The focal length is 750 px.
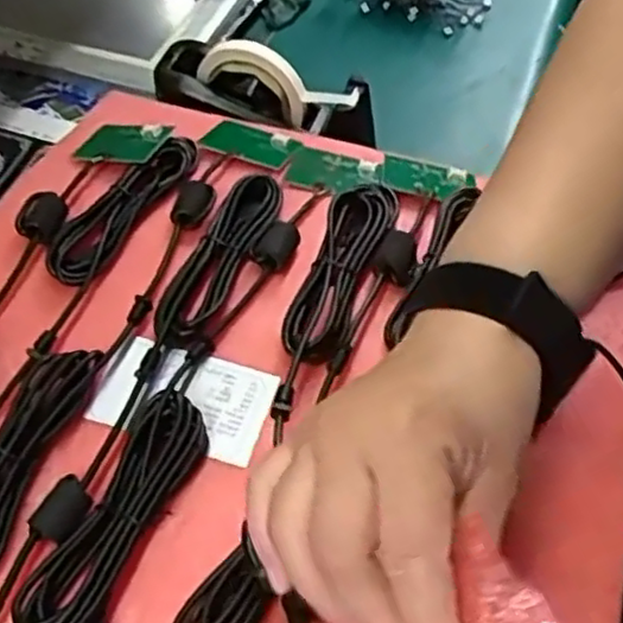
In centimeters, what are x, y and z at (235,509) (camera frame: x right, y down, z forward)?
(-4.0, 10.4, 38.9)

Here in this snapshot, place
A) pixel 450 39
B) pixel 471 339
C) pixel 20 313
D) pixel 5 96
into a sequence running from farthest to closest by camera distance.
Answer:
pixel 450 39
pixel 5 96
pixel 20 313
pixel 471 339

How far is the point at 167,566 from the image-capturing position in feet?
1.237

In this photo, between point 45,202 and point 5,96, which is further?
point 5,96

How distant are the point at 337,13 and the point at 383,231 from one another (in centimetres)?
45.5

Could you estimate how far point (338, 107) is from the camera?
2.049ft

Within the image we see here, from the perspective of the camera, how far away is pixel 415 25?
2.778 feet

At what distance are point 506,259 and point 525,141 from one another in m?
0.052

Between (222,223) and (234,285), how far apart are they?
0.159 ft

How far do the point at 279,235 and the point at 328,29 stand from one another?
0.455m

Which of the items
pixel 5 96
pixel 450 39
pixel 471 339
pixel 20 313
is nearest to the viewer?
pixel 471 339

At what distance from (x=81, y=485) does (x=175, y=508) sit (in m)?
0.050

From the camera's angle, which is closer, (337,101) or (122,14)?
(337,101)

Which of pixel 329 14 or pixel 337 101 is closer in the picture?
pixel 337 101

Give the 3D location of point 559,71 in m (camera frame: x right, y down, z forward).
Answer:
(0.110, -0.106, 0.341)

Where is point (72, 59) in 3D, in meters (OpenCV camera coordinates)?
(-0.234, -0.247, 0.743)

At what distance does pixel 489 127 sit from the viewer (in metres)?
0.798

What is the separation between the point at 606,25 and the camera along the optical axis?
1.091ft

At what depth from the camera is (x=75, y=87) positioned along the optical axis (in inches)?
29.51

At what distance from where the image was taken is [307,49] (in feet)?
2.750

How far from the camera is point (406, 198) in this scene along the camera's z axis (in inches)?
20.76

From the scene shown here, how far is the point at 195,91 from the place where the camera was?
0.644 m

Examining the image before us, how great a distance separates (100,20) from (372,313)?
59.5cm
